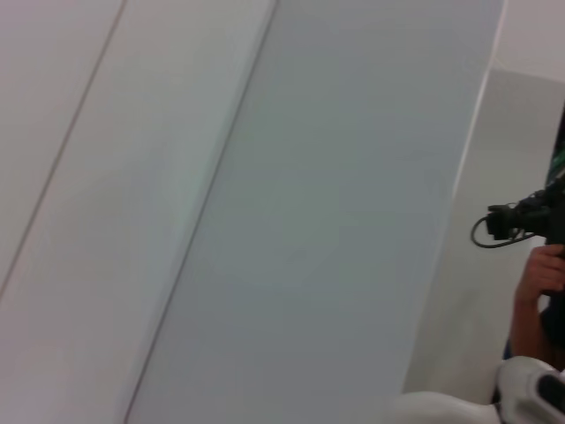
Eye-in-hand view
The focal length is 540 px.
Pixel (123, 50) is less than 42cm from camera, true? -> No.
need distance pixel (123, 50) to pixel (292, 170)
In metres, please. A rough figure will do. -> About 0.35m.
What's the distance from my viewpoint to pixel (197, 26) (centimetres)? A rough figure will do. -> About 71cm.
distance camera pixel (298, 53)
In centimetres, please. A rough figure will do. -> About 89cm.
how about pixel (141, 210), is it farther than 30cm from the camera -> Yes.
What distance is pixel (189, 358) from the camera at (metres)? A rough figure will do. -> About 0.82m.
